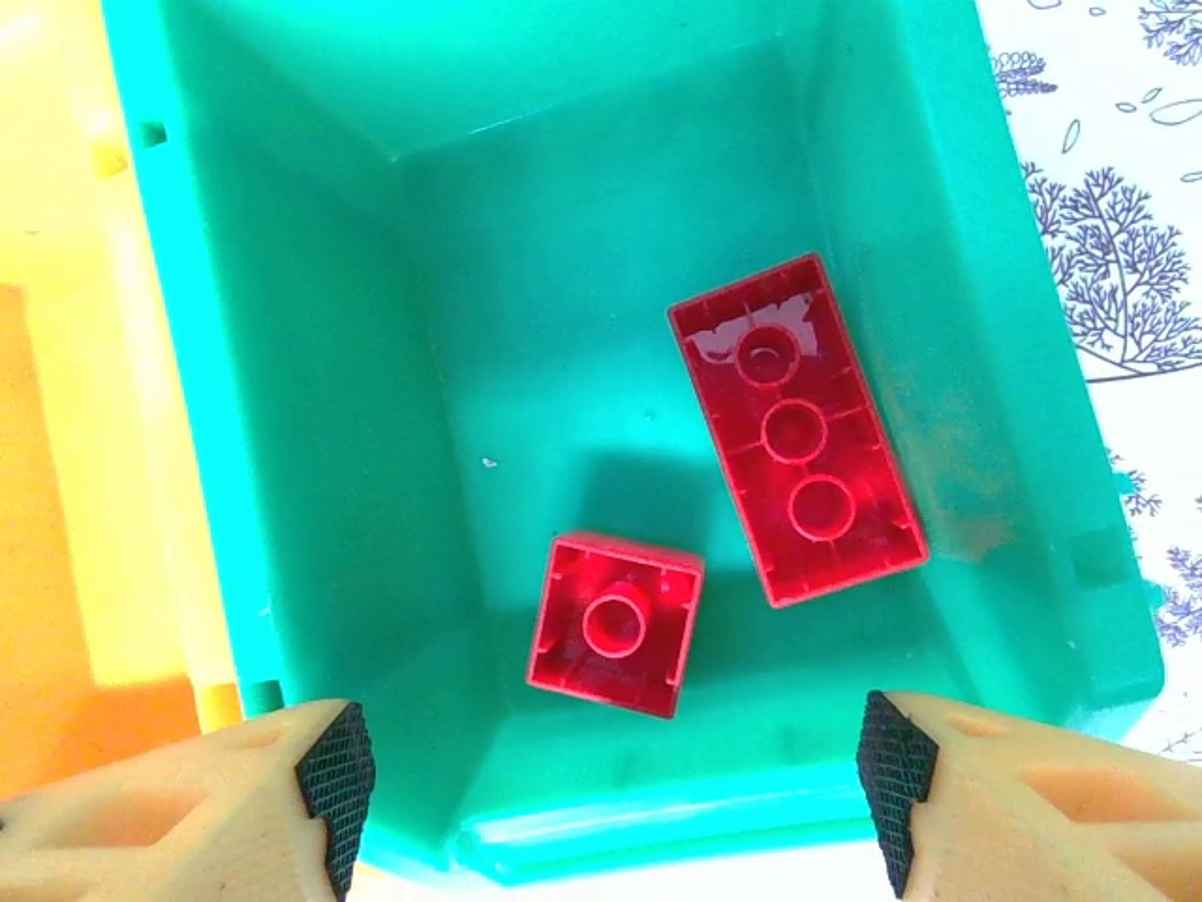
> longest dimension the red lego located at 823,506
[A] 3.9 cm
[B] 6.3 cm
B
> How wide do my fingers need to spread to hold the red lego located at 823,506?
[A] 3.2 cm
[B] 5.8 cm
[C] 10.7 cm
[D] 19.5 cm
A
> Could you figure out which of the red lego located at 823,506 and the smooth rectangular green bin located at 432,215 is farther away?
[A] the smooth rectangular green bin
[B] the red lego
A
